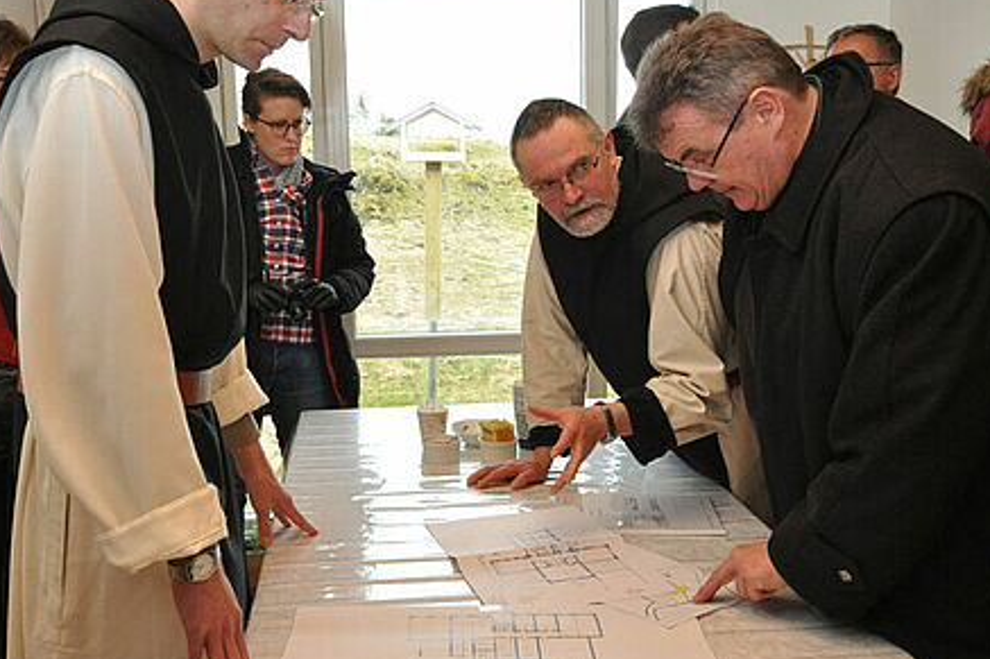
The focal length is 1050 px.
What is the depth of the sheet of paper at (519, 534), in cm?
163.4
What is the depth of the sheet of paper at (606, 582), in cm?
143.3
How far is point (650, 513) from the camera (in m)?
1.729
